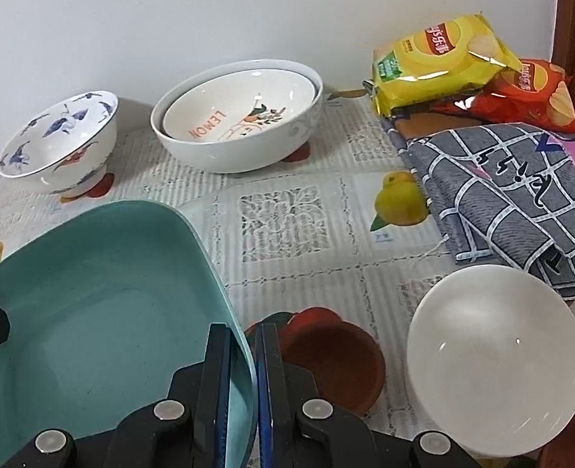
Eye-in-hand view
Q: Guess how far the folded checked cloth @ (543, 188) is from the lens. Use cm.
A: approximately 30.4 centimeters
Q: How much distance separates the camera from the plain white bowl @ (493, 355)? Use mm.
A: approximately 238 millimeters
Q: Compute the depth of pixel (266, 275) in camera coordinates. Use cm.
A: approximately 31.8 centimeters
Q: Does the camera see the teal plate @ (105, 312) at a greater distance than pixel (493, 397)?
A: no
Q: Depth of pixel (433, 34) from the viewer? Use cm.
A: approximately 39.0 centimeters
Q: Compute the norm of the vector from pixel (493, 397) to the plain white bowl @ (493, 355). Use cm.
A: approximately 3.1 centimeters
